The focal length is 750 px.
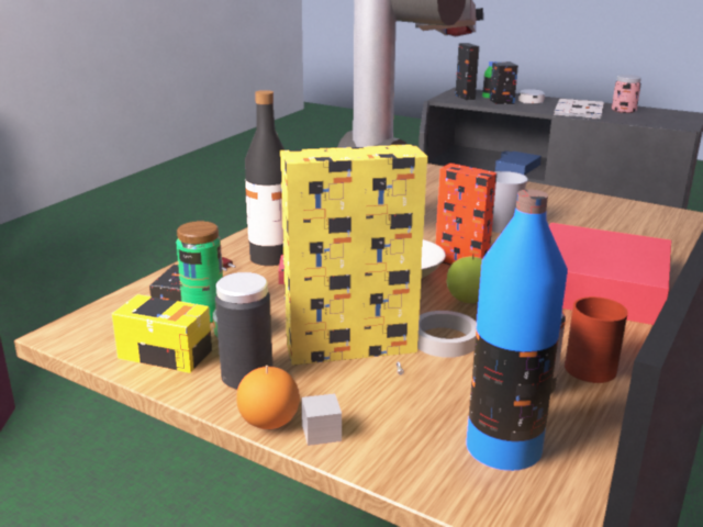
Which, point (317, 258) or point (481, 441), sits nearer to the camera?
point (481, 441)

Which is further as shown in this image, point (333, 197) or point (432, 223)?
point (432, 223)

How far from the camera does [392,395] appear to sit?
0.97 m

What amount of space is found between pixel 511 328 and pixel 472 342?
301mm

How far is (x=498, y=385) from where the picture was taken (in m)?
0.80

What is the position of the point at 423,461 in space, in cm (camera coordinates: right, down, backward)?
(8.2, 22.5, -85.1)

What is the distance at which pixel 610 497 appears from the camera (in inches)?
24.97

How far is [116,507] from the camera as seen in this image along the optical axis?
2.02 meters

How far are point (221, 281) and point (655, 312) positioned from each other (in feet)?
2.16

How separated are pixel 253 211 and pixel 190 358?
0.37 m

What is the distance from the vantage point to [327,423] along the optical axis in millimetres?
868

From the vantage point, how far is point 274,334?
111.2 centimetres

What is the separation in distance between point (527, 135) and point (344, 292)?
75.44 inches

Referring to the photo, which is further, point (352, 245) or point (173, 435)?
point (173, 435)

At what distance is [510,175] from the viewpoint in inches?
59.08

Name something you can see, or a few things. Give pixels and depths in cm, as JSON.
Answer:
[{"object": "jar", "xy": [243, 326], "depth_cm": 93.1}, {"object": "bottle", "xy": [516, 339], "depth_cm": 77.0}, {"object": "box", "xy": [615, 268], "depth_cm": 118.1}]

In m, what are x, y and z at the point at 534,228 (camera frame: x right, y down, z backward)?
(0.182, -0.034, -0.746)

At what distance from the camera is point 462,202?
1285 millimetres
